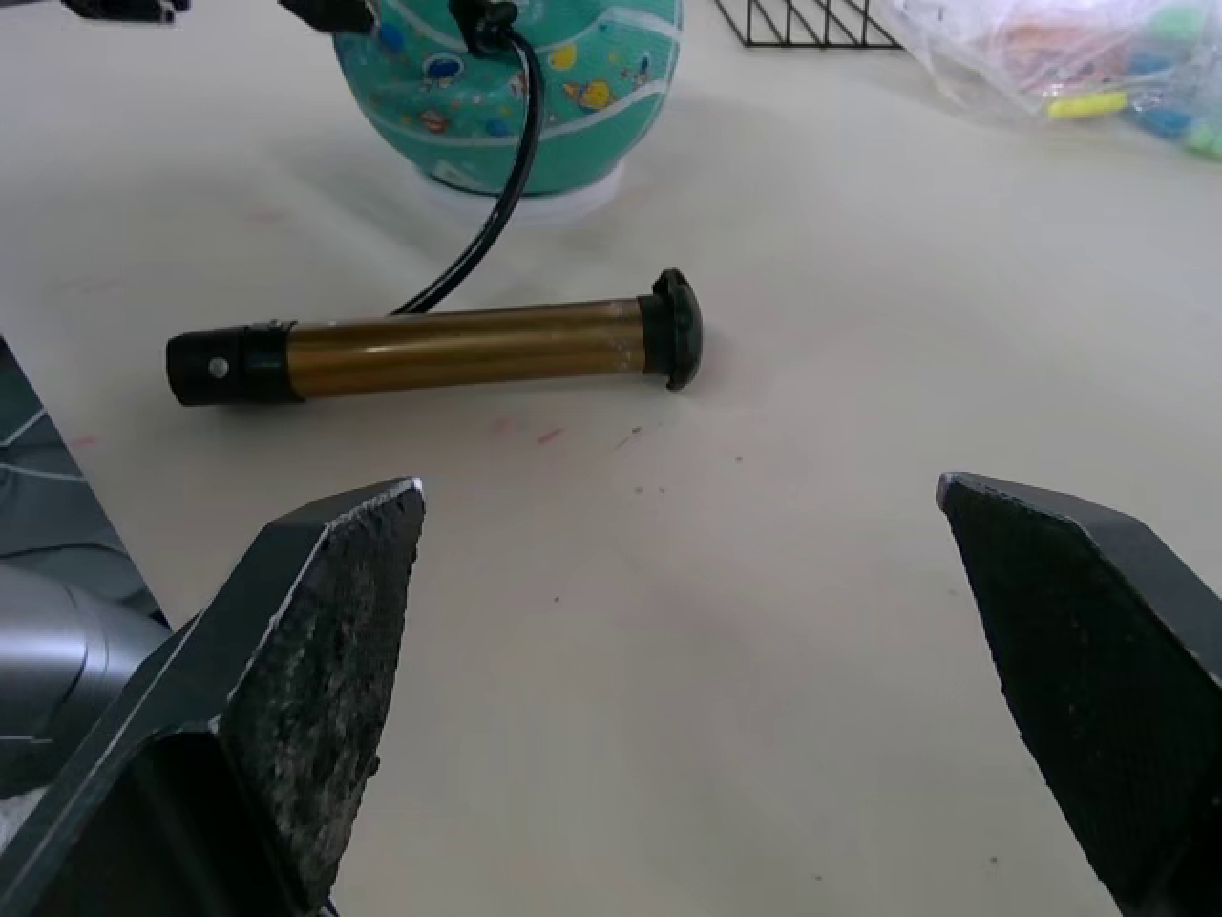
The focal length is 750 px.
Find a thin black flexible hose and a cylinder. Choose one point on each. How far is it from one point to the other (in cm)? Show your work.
Thin black flexible hose: at (527, 144), depth ≈ 30.0 cm
Cylinder: at (281, 362), depth ≈ 26.8 cm
Offset across the image ≈ 12.5 cm
Depth offset = 30.0 - 26.8 = 3.2 cm
Straight-line distance = sqrt(offset across the image^2 + depth offset^2) = sqrt(12.5^2 + 3.2^2) = 12.9 cm
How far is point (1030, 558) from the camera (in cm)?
8.2
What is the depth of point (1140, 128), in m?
0.475
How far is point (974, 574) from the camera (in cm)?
9.5
